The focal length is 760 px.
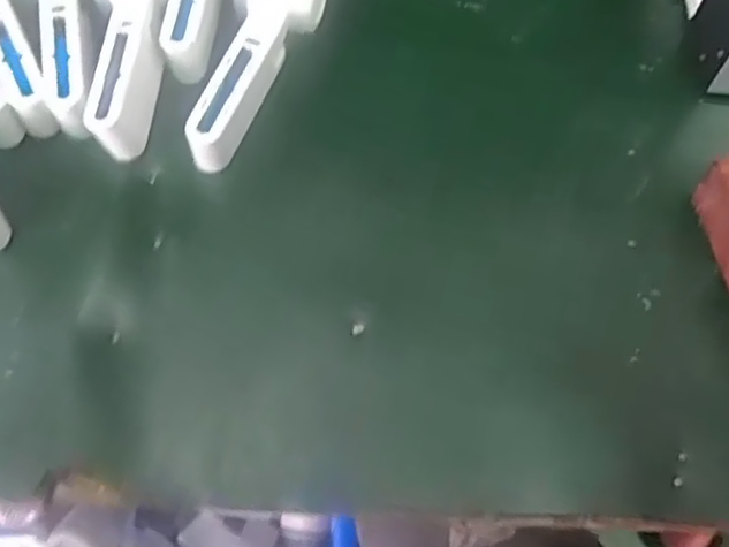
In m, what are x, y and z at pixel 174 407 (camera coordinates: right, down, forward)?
(-0.098, 0.067, 0.393)

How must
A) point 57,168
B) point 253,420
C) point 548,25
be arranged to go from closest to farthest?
1. point 253,420
2. point 57,168
3. point 548,25

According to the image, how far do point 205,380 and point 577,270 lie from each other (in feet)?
0.680

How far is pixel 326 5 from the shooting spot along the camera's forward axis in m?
0.490

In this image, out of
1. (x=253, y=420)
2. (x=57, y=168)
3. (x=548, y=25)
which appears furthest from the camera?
(x=548, y=25)

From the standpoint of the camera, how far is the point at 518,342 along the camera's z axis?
0.406 m

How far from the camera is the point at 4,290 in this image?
1.372 feet

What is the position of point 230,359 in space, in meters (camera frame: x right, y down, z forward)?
(-0.071, 0.045, 0.403)

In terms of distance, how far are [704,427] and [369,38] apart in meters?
0.291

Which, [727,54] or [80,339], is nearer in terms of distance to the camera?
[80,339]

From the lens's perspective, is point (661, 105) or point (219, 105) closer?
point (219, 105)

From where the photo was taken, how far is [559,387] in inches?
15.73

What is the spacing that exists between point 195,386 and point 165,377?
0.66 inches

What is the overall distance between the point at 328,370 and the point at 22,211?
20.7 centimetres

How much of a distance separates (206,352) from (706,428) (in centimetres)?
25.5

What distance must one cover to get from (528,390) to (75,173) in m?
0.289

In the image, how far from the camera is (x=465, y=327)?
16.04 inches

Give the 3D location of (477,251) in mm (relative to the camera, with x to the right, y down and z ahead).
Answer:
(60, -13, 416)

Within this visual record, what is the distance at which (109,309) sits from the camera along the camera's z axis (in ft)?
1.367

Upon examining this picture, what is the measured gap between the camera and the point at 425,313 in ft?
1.344

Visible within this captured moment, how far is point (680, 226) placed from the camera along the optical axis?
45.5 centimetres

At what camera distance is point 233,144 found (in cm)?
43.7

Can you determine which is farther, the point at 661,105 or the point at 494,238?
the point at 661,105
